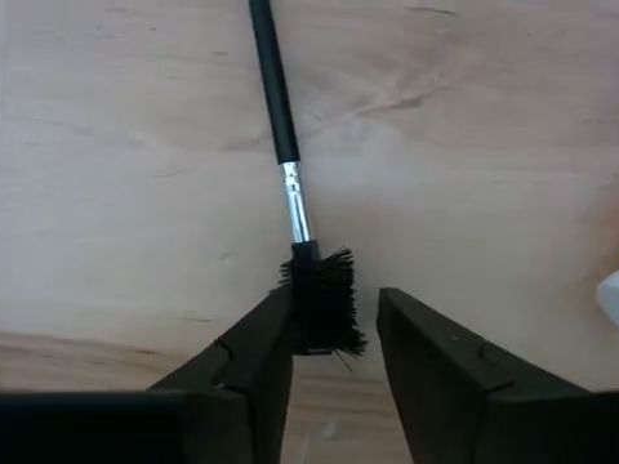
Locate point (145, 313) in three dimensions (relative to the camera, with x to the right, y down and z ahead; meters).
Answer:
(-0.042, 0.021, 0.106)

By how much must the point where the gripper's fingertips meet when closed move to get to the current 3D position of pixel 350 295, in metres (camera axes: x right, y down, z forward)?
(0.001, -0.005, -0.008)

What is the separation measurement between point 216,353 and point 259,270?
0.037m

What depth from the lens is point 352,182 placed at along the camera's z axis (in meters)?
0.103

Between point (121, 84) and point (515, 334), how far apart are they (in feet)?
0.379

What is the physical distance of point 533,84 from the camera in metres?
0.099

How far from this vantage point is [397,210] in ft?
0.335

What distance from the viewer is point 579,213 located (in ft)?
0.327

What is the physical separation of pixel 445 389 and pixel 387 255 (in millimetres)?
40

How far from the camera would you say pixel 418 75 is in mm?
101

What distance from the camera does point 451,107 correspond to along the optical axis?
0.101 m

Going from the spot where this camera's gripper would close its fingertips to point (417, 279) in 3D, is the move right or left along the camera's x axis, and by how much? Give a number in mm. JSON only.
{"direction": "right", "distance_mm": 18}

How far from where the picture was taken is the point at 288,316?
0.288 ft

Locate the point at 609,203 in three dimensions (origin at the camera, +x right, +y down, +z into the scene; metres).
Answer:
(0.071, -0.007, 0.099)

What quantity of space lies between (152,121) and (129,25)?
2.5 cm

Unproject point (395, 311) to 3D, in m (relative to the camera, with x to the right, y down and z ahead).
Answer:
(0.019, 0.017, 0.091)

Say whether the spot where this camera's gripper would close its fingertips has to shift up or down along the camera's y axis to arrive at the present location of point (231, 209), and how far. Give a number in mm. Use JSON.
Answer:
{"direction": "up", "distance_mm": 26}

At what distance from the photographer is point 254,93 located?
10.3 cm

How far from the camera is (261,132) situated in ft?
0.338

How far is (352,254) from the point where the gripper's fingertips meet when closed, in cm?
1.6
